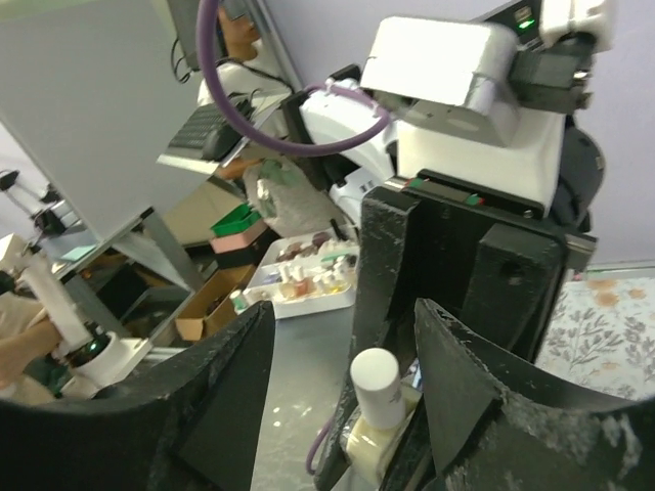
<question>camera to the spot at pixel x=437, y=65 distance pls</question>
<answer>12.0 cm.</answer>
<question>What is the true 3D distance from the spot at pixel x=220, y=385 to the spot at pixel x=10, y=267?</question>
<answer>99.4 cm.</answer>
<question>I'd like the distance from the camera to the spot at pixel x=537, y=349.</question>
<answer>17.5 cm.</answer>
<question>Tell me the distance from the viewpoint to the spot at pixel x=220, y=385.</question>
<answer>8.3 cm.</answer>
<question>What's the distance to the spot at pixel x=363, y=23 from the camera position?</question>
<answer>66.0 cm.</answer>
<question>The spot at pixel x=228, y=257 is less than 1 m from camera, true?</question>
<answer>Nope.</answer>
